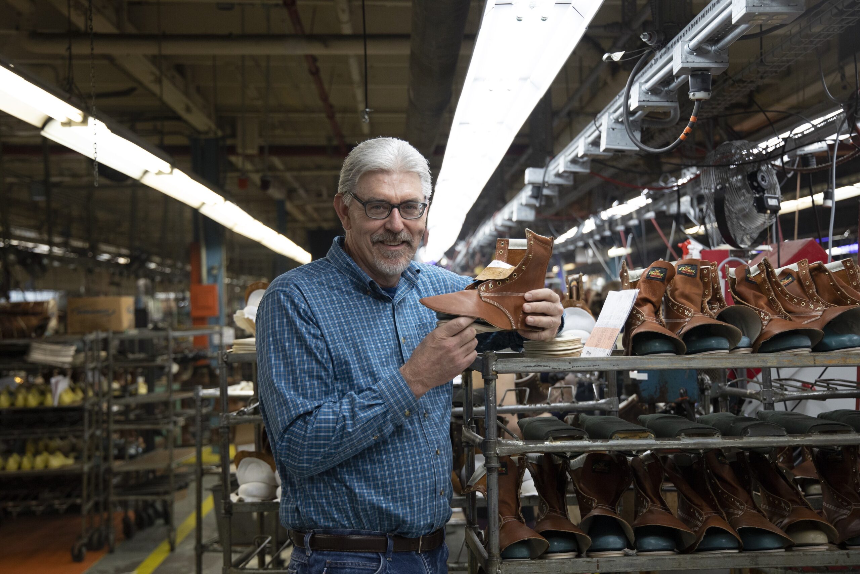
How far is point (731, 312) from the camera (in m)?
2.027
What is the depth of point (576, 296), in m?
3.332
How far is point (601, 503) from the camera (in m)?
2.133
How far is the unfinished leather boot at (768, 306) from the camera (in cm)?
196.4
